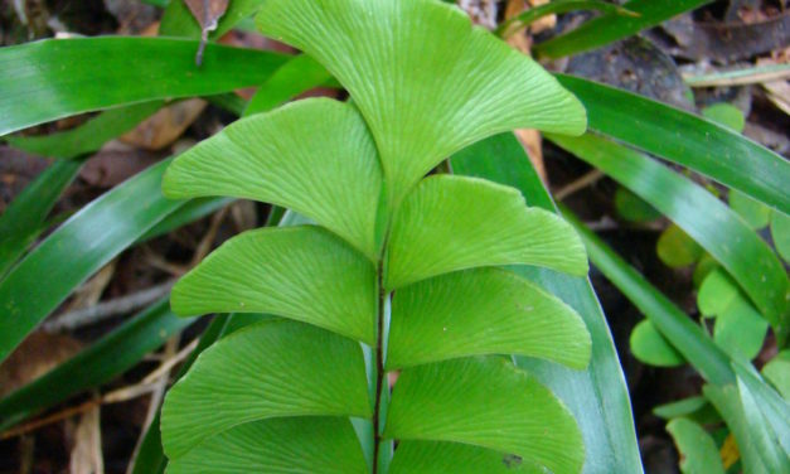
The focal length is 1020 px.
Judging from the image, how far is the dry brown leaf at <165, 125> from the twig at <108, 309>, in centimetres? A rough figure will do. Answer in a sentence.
It comes to 3 cm.
